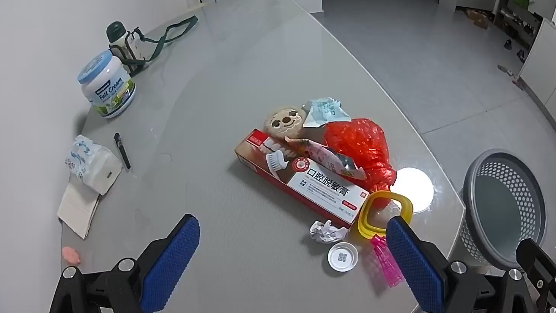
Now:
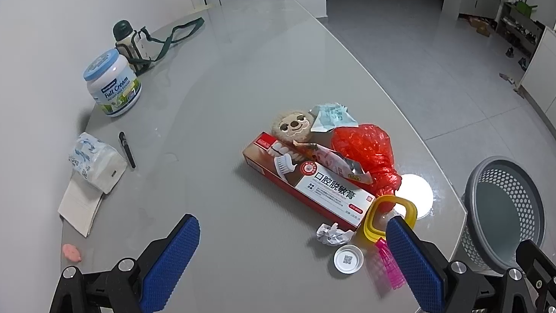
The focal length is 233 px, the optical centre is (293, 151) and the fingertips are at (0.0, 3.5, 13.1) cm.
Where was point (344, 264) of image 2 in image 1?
[339, 262]
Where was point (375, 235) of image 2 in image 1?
[370, 232]
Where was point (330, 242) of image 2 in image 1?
[324, 239]
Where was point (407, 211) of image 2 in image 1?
[402, 207]
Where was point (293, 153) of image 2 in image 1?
[286, 149]
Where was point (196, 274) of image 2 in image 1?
[195, 274]
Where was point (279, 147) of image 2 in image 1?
[271, 144]
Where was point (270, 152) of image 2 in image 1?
[262, 149]
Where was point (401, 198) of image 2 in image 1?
[396, 194]
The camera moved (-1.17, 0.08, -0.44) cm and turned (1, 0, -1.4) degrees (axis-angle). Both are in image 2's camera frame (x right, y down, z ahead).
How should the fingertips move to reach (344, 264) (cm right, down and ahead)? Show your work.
Same point in image 1: (339, 262)
Lens distortion: too large to triangulate
Depth ≈ 28.6 cm
Right of the camera ≈ 7.0 cm
Down from the camera ≈ 15.3 cm
Offset = (right, down, depth) − fingertips = (7.0, 15.3, 28.6) − (0.0, 3.5, 13.1) = (7.0, 11.8, 15.5) cm
If I closed now, would that point be between the fingertips? no
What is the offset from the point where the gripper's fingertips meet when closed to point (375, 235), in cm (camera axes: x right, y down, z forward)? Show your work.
Same point in image 1: (370, 232)
Lens distortion: small
With the camera's turn undone = (370, 232) rotated by (-1, 0, 1.4) degrees = (368, 238)
Disparity in x = 368 − 375 = -7 px, too small to triangulate
Depth ≈ 30.1 cm
Right of the camera ≈ 11.7 cm
Down from the camera ≈ 11.8 cm
Offset = (right, down, depth) − fingertips = (11.7, 11.8, 30.1) − (0.0, 3.5, 13.1) = (11.7, 8.3, 17.0) cm
If I closed now, would that point be between the fingertips? no
